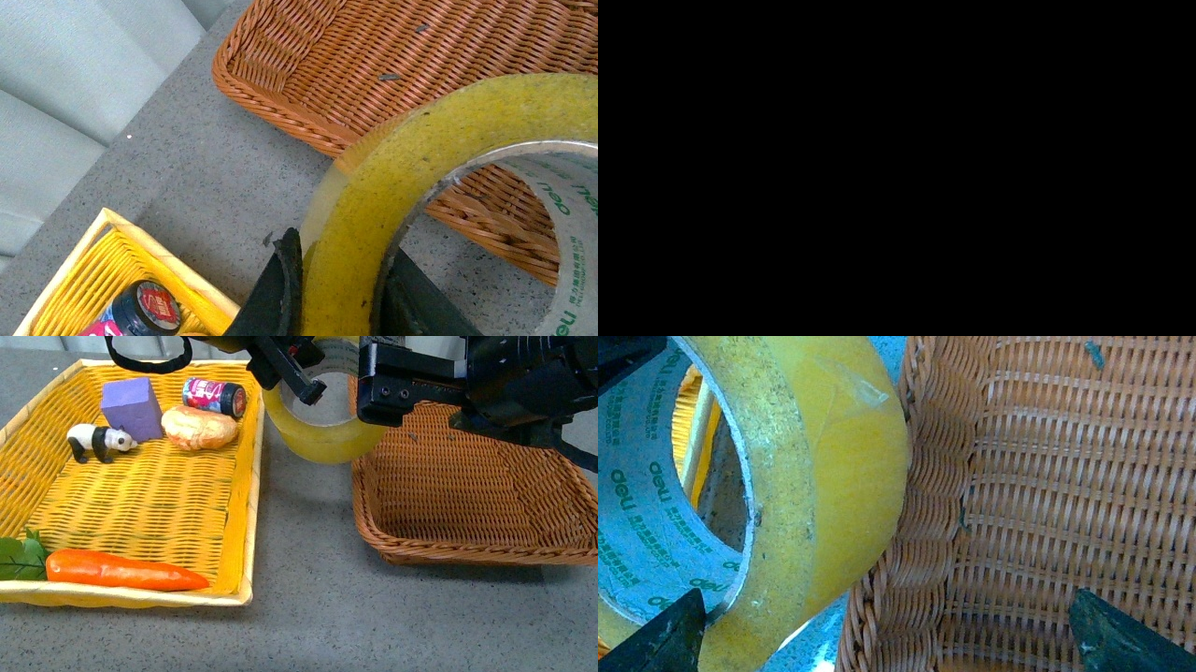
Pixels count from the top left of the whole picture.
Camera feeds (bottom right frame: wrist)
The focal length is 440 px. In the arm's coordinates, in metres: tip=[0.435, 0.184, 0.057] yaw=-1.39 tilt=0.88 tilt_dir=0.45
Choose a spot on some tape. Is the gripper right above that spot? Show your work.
Tape: pixel (810, 442)
Spot straight below the gripper: (937, 626)
Offset right in the picture ≈ -0.006 m
Offset up in the picture ≈ 0.027 m
Picture right, in the arm's axes = (cos(yaw), sin(yaw)) = (cos(-1.39), sin(-1.39)) = (0.180, -0.984)
Picture up, in the arm's axes = (-sin(yaw), cos(yaw)) = (0.984, 0.180)
Move = offset right × picture right + offset up × picture up = -0.006 × (0.180, -0.984) + 0.027 × (0.984, 0.180) = (0.025, 0.011) m
Target = tip + move = (0.435, 0.184) + (0.025, 0.011) = (0.460, 0.195) m
Distance to move = √(0.025² + 0.011²) = 0.027 m
Lined up (within 0.02 m)? 0.027 ≥ 0.02, so no
